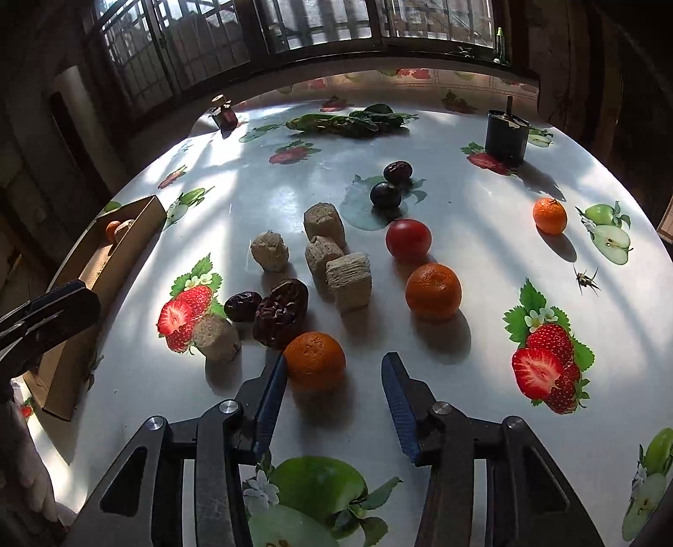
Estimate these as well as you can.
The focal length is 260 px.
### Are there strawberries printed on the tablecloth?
Yes, there are.

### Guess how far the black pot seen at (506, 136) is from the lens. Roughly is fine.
9 inches

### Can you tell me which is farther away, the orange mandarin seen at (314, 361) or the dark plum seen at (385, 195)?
The dark plum

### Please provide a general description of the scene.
A black two-fingered gripper is positioned over a table covered with a white, fruit-patterned cloth. Orange citrus fruits, a round red fruit, dark fruits and several pale, rough-textured pieces are spread across it, with a shallow box at the left. Sunlight enters through windows behind the table.

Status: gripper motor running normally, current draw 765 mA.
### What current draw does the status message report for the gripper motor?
The reported current draw is 765 mA.

